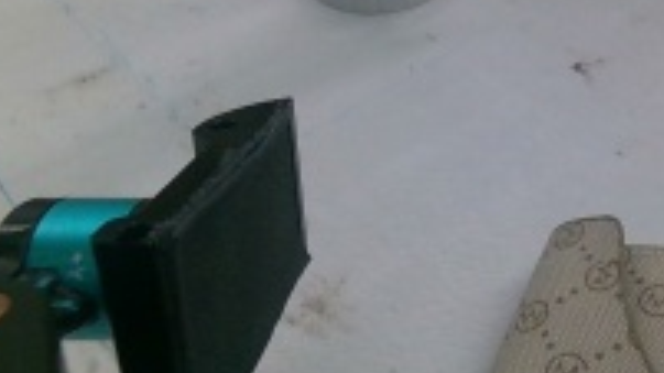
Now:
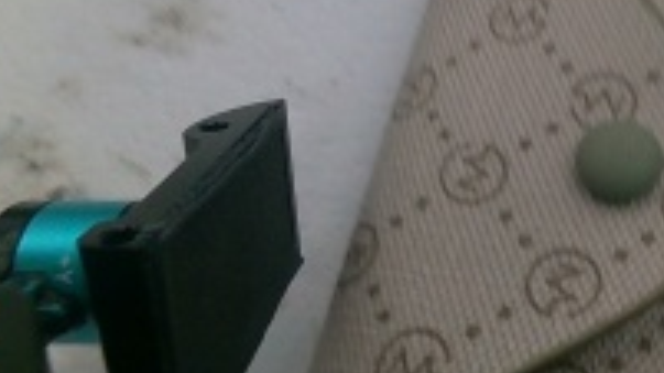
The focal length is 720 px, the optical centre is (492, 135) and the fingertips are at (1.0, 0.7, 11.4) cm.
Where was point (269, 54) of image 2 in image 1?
[382, 347]
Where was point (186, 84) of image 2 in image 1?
[319, 362]
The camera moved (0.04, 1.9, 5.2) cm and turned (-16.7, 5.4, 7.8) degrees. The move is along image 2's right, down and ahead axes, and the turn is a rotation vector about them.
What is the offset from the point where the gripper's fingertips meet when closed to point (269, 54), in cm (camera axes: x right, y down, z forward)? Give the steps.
Match in image 1: (382, 347)
Lens distortion: small
Corrected for the turn = (382, 347) rotated by (16.7, -5.4, -7.8) degrees = (333, 151)
Parallax in y = 151 − 54 = 97 px
Pixels from centre = 151 − 135 = 16 px
Depth = (focal length × move down − pixels from centre × move ahead) / parallax = (720 × 1.9 − 16 × 5.2) / 97 = (1368 − 83.2) / 97 = 1284.8 / 97 = 13.2 cm
Right of the camera = (x − centre x) × depth / focal length = (269 − 492) × 13.2 / 720 = -4.1 cm
Down from the camera = (y − centre y) × depth / focal length = (54 − 135) × 13.2 / 720 = -1.5 cm
From the fingertips = (right, down, depth) − fingertips = (-4.1, -1.5, 13.2) − (1.0, 0.7, 11.4) = (-5.1, -2.2, 1.8) cm
Would closing now pinch that exact spot? no
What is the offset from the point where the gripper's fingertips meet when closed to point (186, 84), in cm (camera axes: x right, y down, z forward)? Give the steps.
Match in image 1: (319, 362)
Lens distortion: small
Corrected for the turn = (319, 362) rotated by (16.7, -5.4, -7.8) degrees = (274, 173)
Parallax in y = 173 − 84 = 89 px
Pixels from centre = 173 − 135 = 38 px
Depth = (focal length × move down − pixels from centre × move ahead) / parallax = (720 × 1.9 − 38 × 5.2) / 89 = (1368 − 197.6) / 89 = 1170.4 / 89 = 13.2 cm
Right of the camera = (x − centre x) × depth / focal length = (186 − 492) × 13.2 / 720 = -5.6 cm
Down from the camera = (y − centre y) × depth / focal length = (84 − 135) × 13.2 / 720 = -0.9 cm
From the fingertips = (right, down, depth) − fingertips = (-5.6, -0.9, 13.2) − (1.0, 0.7, 11.4) = (-6.6, -1.6, 1.8) cm
Would closing now pinch that exact spot? no
